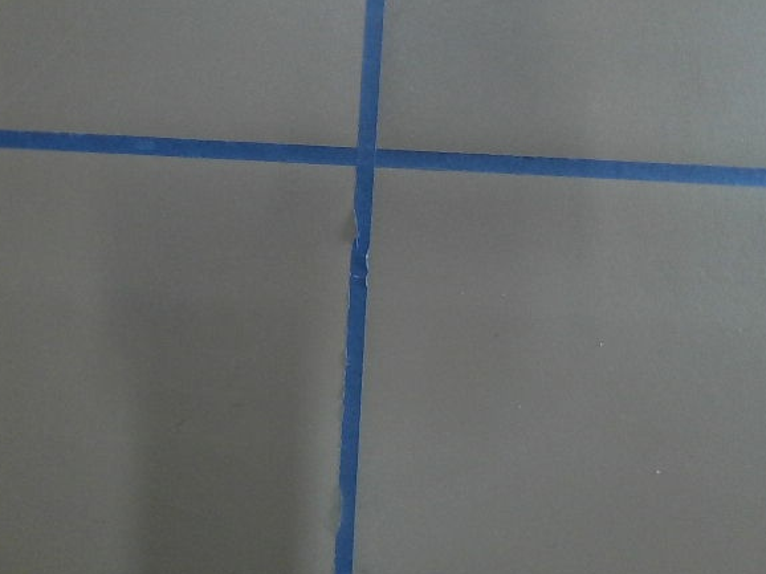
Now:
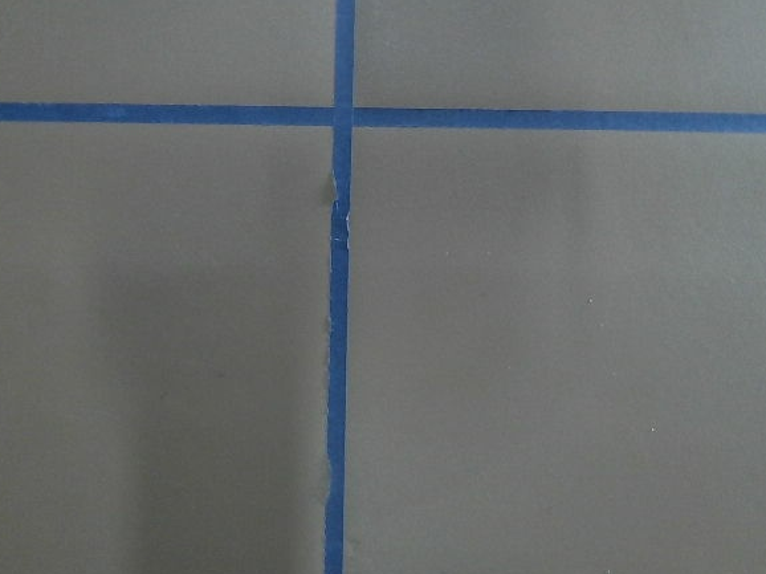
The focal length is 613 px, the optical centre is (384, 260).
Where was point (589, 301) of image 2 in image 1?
[599, 345]
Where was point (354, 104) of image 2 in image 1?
[377, 145]
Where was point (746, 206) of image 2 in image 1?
[755, 257]
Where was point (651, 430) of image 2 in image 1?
[656, 472]
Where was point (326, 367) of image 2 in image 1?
[341, 401]
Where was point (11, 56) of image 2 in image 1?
[45, 87]
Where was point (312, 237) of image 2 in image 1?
[331, 273]
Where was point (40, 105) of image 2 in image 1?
[72, 135]
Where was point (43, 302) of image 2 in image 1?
[66, 328]
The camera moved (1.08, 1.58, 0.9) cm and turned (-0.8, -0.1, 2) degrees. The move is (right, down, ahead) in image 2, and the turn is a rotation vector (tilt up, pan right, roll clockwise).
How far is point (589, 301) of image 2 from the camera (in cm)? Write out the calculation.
In image 1: (599, 345)
Lens distortion: small
With the camera's turn undone = (599, 345) rotated by (0.8, 0.1, -2) degrees = (603, 329)
Disparity in y = 329 - 301 = 28 px
Pixels from centre = 329 - 260 = 69 px
Depth = (focal length * move down - pixels from centre * move ahead) / disparity = (613 * 1.58 - 69 * 0.9) / 28 = (968.54 - 62.1) / 28 = 906.44 / 28 = 32.4 cm
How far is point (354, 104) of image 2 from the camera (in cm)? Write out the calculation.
In image 1: (377, 145)
Lens distortion: small
With the camera's turn undone = (377, 145) rotated by (0.8, 0.1, -2) degrees = (374, 136)
Disparity in y = 136 - 104 = 32 px
Pixels from centre = 136 - 260 = -124 px
Depth = (focal length * move down - pixels from centre * move ahead) / disparity = (613 * 1.58 - (-124) * 0.9) / 32 = (968.54 - (-111.6)) / 32 = 1080.14 / 32 = 33.8 cm
